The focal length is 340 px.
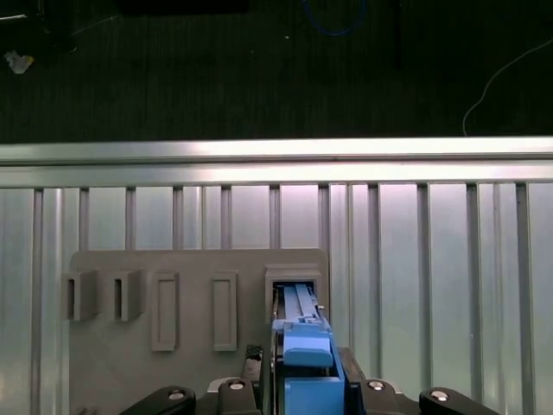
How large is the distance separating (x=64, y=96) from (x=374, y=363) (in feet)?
4.160

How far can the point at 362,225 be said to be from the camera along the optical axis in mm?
277

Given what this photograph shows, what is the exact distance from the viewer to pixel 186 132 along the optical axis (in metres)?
1.107

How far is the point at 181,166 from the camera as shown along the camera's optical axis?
282 mm

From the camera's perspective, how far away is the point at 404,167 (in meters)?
0.277

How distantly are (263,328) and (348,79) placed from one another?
3.337 feet

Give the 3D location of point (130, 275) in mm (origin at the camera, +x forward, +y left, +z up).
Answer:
(256, 110, -48)

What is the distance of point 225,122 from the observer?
1.105m

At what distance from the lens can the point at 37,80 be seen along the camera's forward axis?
1134 millimetres

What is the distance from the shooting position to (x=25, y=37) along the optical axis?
3.731 ft

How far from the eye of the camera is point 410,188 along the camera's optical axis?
27.7 cm

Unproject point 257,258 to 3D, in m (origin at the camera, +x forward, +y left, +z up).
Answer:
(0.270, 0.016, -0.036)

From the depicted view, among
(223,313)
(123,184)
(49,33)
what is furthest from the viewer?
(49,33)

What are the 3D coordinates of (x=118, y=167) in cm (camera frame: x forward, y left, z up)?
(28.3, 13.1, 3.7)

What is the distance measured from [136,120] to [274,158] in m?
0.984

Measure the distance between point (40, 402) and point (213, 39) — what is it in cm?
111.2

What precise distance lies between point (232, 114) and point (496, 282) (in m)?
0.967

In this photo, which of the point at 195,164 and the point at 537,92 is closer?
the point at 195,164

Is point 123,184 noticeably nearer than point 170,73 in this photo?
Yes

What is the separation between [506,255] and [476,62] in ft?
3.554

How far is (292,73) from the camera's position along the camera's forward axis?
111.1 cm

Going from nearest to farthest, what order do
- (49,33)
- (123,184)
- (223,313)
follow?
1. (223,313)
2. (123,184)
3. (49,33)

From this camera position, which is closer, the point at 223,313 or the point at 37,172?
the point at 223,313
